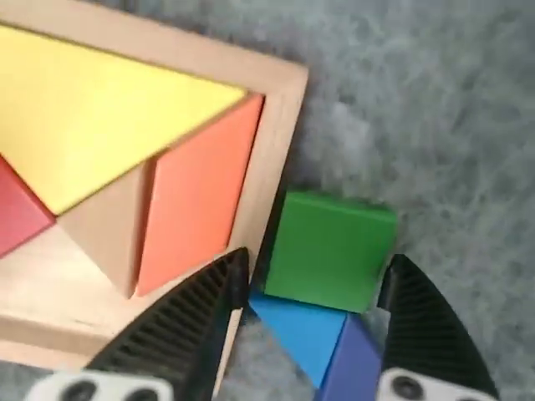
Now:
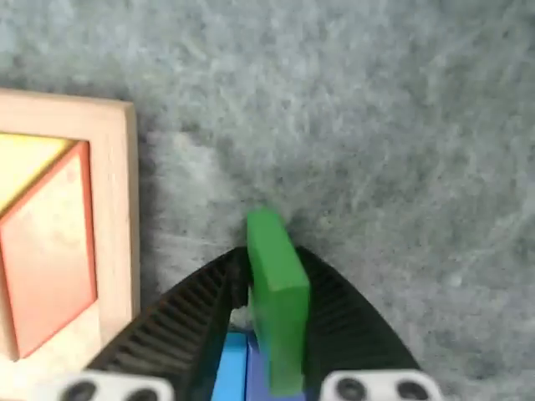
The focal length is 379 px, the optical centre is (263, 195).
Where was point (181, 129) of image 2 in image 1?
[339, 99]
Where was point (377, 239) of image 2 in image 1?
[484, 229]
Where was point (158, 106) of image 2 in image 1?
[322, 73]
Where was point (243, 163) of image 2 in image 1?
[386, 140]
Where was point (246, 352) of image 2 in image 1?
[343, 316]
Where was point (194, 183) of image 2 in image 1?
[337, 152]
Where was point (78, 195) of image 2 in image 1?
[239, 146]
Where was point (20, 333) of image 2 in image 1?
[140, 269]
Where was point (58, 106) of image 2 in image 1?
[248, 58]
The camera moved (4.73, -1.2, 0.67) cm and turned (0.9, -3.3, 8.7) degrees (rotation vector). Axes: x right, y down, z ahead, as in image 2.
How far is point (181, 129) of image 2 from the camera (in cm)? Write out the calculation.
Same point in image 1: (339, 99)
Lens distortion: small
Without the rotation = (339, 99) rotated by (-0.9, 3.3, -8.7) degrees = (346, 92)
Parallax in x = 346 - 181 = 165 px
Pixels from centre = 346 - 263 = 83 px
Depth = (focal length * move right - pixels from centre * move ahead) / parallax = (379 * 4.73 - 83 * 0.67) / 165 = (1792.67 - 55.61) / 165 = 1737.06 / 165 = 10.5 cm
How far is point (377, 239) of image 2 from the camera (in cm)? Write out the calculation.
Same point in image 1: (484, 229)
Lens distortion: small
Without the rotation = (484, 229) rotated by (-0.9, 3.3, -8.7) degrees = (518, 200)
Parallax in x = 518 - 377 = 141 px
Pixels from centre = 518 - 263 = 255 px
Depth = (focal length * move right - pixels from centre * move ahead) / parallax = (379 * 4.73 - 255 * 0.67) / 141 = (1792.67 - 170.85) / 141 = 1621.82 / 141 = 11.5 cm
